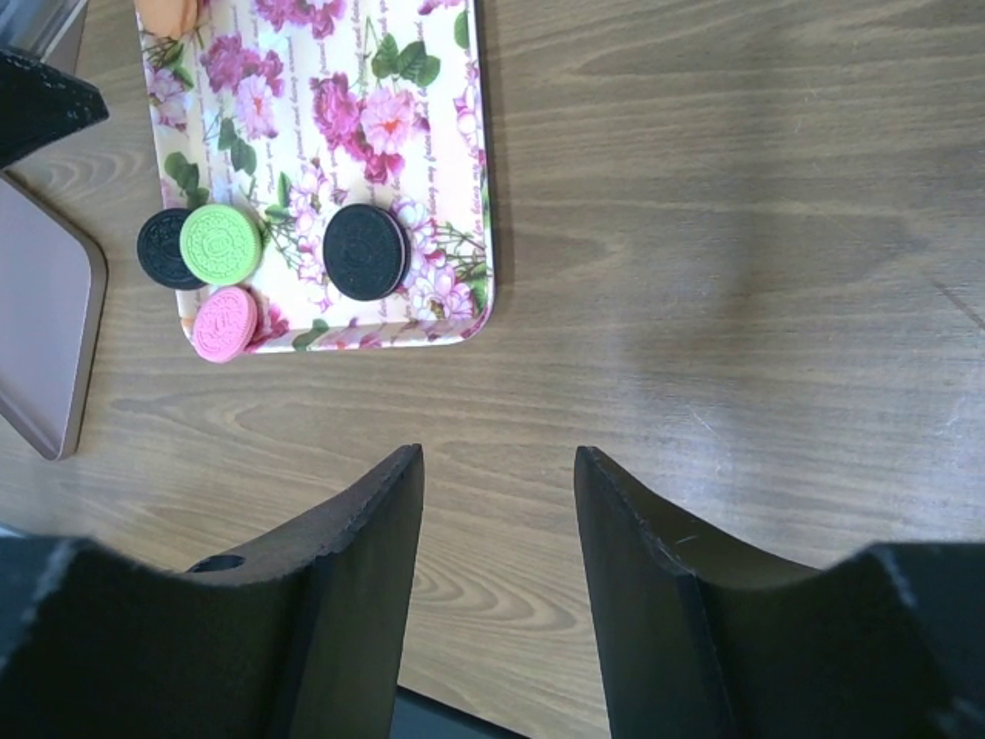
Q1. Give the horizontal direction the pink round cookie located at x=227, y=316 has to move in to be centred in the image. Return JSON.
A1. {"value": "right"}

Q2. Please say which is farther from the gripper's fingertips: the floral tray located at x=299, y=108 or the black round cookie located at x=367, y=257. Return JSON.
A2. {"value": "floral tray"}

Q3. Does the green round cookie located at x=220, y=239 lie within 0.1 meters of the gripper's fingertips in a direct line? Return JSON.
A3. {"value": false}

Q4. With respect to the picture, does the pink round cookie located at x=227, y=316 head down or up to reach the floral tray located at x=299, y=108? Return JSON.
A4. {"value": "up"}

